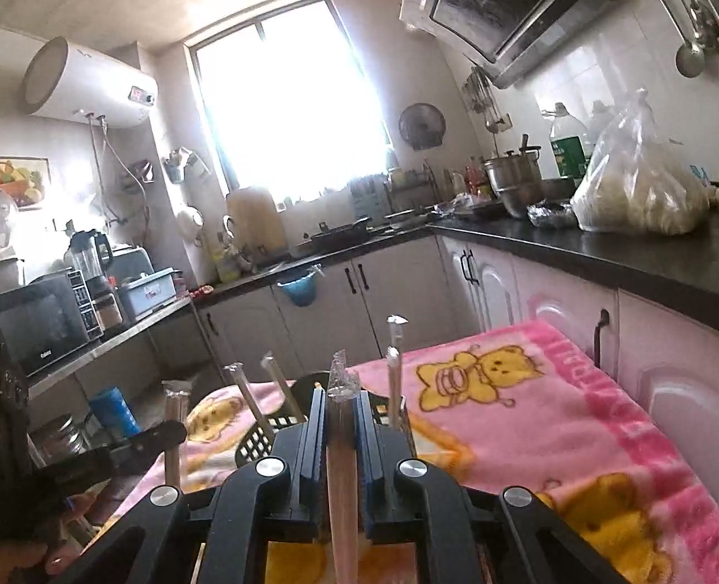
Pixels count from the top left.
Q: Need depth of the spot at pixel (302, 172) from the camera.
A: Roughly 213.1 cm from the viewpoint.
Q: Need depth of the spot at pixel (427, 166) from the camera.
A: Roughly 197.6 cm from the viewpoint.
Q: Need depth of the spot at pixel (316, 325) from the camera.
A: Roughly 166.4 cm from the viewpoint.
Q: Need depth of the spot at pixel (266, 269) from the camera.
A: Roughly 186.4 cm from the viewpoint.
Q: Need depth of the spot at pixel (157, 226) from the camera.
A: Roughly 180.3 cm from the viewpoint.
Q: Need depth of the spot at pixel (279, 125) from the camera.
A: Roughly 208.3 cm from the viewpoint.
